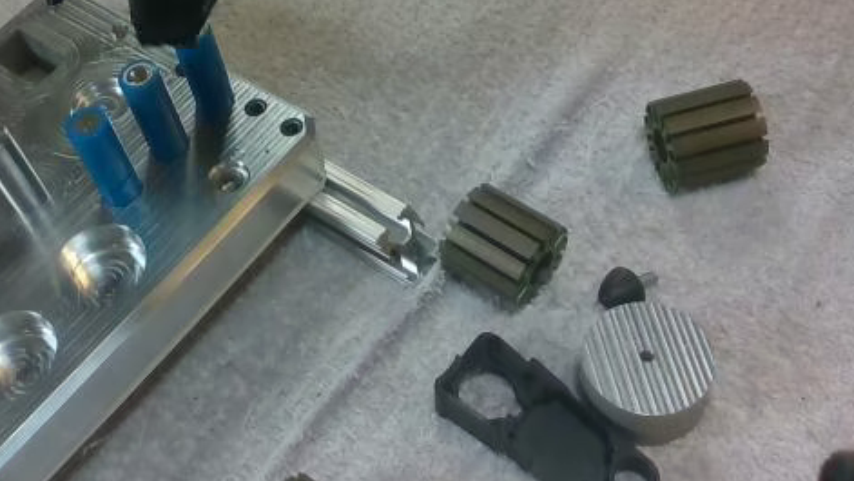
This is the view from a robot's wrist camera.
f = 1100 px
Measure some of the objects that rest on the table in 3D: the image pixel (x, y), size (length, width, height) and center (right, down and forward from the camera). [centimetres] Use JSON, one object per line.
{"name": "dark grooved cylinder", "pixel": [495, 242], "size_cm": [4.2, 3.7, 3.2], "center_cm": [3.1, 0.8, 46.7]}
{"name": "dark grooved cylinder", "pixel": [718, 133], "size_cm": [4.3, 3.3, 3.2], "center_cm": [11.7, -4.1, 49.0]}

